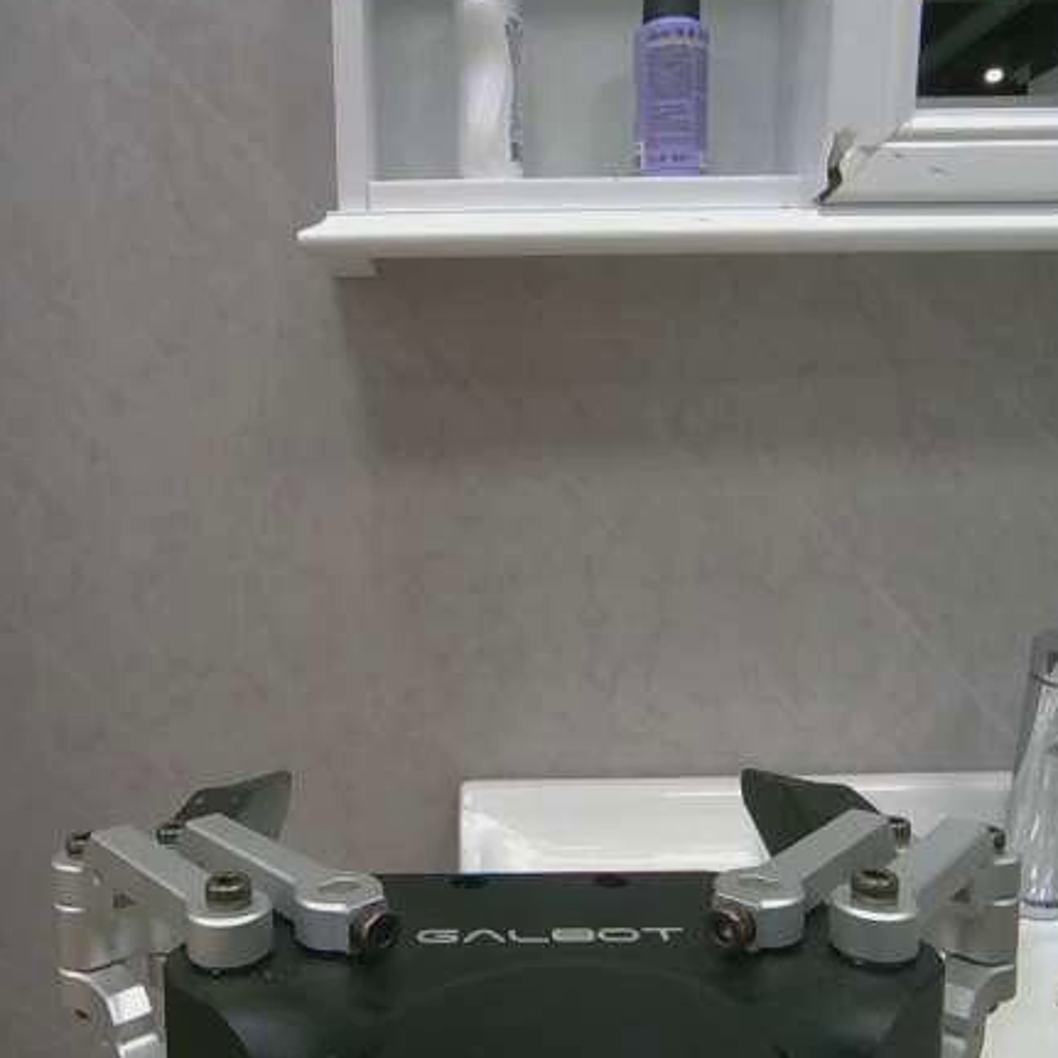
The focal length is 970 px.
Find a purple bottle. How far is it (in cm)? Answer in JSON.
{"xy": [673, 40], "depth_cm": 56.0}
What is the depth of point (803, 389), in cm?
67.2
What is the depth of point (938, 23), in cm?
56.7
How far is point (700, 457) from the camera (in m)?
0.68
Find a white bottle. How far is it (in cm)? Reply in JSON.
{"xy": [489, 20], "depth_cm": 56.5}
